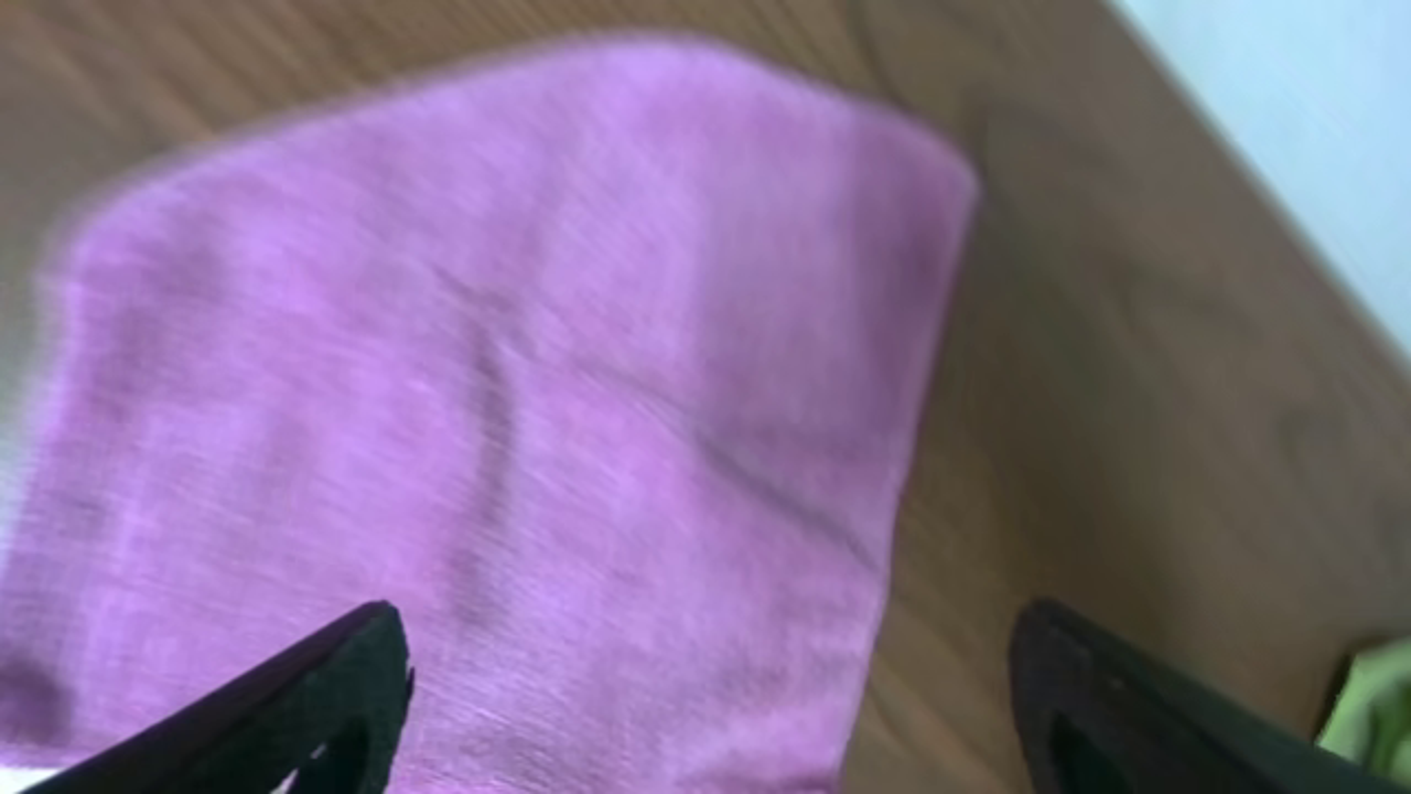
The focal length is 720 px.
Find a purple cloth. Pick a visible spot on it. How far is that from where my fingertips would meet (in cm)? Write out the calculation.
Where the fingertips would meet: pixel (697, 656), depth: about 9.5 cm
Purple cloth: pixel (497, 334), depth: about 26.0 cm
Ahead = object depth - fingertip depth = 26.0 - 9.5 = 16.5 cm
Right of the fingertips: about -7.3 cm
Down from the fingertips: about -5.6 cm
Straight-line distance = sqrt(ahead^2 + right^2 + down^2) = sqrt(16.5^2 + (-7.3)^2 + (-5.6)^2) = 18.9 cm
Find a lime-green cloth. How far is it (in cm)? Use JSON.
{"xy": [1363, 735], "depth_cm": 36.6}
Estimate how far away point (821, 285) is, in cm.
30.0
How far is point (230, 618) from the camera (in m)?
0.23
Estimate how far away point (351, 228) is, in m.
0.25
